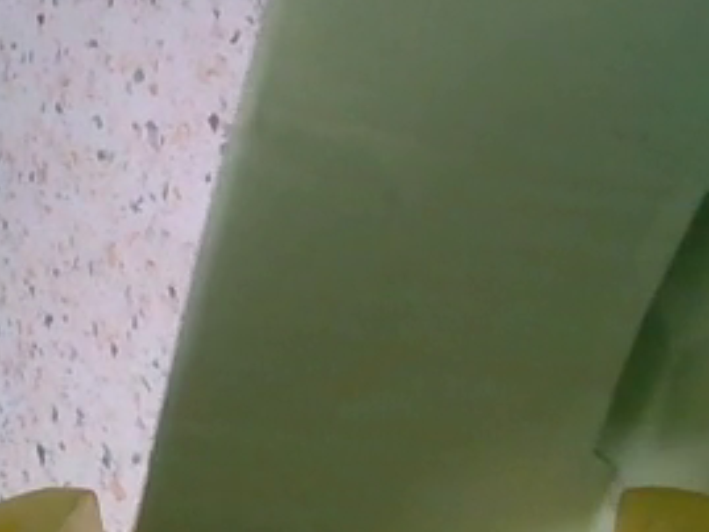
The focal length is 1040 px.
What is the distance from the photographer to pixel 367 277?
0.08 meters

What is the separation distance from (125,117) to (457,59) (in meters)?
0.11

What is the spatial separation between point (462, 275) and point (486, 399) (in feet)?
0.04

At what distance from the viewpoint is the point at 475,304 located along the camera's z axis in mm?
79

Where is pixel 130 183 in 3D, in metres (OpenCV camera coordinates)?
(-0.037, -0.014, 0.171)

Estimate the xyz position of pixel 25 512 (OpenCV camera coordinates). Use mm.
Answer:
(-27, 20, 86)

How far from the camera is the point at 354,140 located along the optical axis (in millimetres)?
71

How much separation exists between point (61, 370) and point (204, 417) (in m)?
0.13

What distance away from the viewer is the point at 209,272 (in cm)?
7.5

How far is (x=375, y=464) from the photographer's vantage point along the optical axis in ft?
0.28

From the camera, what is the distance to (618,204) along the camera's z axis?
0.08 m

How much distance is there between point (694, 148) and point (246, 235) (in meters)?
0.04

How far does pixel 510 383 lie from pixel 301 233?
0.072 feet

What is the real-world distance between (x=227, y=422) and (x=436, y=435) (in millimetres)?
17

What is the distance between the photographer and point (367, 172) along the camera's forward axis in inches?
2.84

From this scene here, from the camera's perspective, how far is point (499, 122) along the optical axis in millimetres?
74

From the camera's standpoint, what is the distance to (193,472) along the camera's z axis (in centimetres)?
8.2

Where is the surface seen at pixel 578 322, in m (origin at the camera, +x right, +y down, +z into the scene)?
(0.018, 0.004, 0.082)
